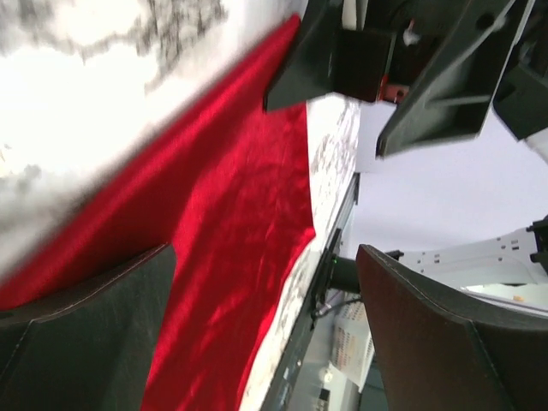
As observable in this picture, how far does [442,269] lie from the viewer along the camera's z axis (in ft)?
1.638

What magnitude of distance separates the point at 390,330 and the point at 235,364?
0.190 meters

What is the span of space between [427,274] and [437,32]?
1.297 feet

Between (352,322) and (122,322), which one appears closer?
(122,322)

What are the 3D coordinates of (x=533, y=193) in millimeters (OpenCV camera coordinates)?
(567, -34, 730)

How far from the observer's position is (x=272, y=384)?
408mm

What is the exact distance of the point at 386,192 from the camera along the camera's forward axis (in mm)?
845

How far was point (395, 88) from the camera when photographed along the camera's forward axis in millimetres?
244

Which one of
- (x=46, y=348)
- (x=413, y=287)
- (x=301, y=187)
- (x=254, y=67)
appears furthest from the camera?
(x=301, y=187)

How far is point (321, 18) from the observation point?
0.227 m

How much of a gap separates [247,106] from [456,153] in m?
0.681

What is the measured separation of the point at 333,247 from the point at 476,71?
1.554 ft

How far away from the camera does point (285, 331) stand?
1.375 feet

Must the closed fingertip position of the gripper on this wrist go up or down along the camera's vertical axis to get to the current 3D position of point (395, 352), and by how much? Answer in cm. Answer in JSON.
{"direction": "down", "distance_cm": 2.4}

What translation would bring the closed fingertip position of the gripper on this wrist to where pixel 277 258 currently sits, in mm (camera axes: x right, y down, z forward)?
(8, 27, 165)

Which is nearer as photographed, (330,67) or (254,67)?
(254,67)

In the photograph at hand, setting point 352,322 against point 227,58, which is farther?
point 352,322

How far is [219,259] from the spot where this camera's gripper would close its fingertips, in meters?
0.064

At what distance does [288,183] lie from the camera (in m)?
0.306

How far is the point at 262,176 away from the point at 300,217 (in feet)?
0.394

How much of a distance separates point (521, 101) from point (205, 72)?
250mm

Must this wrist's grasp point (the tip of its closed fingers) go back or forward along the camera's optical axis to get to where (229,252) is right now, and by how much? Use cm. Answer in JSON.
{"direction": "forward", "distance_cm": 6.6}

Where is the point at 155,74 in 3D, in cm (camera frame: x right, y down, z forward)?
(-4.7, -5.2, 12.9)

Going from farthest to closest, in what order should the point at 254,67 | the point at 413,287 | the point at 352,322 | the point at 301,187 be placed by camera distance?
the point at 352,322, the point at 301,187, the point at 254,67, the point at 413,287

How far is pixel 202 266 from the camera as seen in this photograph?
0.186 meters

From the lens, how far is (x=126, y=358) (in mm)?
104

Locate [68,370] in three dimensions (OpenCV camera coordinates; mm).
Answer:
(-47, 36, 75)
